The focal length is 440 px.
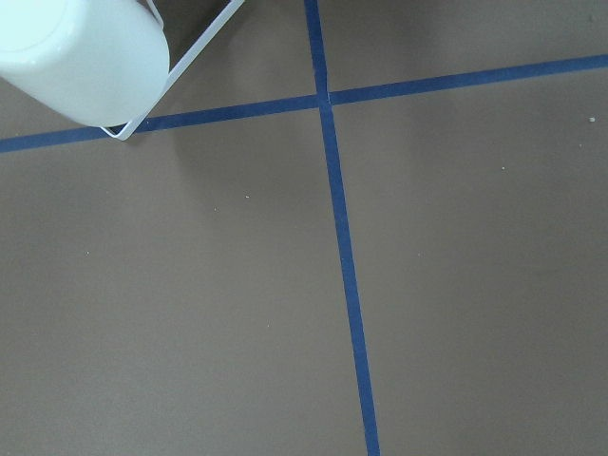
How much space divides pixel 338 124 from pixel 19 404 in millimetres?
328

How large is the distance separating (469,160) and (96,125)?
0.840ft

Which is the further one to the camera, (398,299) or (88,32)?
(398,299)

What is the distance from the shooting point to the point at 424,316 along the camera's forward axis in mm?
341

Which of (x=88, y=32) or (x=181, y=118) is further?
(x=181, y=118)

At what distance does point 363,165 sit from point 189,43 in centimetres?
15.7

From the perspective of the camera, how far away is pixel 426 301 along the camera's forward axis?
13.40 inches

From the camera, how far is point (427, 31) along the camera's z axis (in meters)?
0.33

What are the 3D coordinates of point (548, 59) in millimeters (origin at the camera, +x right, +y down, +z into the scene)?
(183, -128, 330)

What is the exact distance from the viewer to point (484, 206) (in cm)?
33.6

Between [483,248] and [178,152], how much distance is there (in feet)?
0.80

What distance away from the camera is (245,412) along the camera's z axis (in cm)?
34.4

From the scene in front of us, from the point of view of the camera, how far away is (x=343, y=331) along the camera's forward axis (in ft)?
1.12

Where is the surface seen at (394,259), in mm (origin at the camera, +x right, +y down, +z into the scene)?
(69, 22, 338)

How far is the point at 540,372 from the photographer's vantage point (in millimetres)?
344

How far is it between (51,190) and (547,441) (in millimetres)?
431

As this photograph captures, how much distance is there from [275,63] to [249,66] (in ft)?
0.06

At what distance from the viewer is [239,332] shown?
1.117 ft

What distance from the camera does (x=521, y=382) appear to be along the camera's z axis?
0.34 meters

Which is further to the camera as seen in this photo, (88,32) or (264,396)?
(264,396)

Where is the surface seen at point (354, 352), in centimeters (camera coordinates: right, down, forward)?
(3.9, 9.5, 34.2)
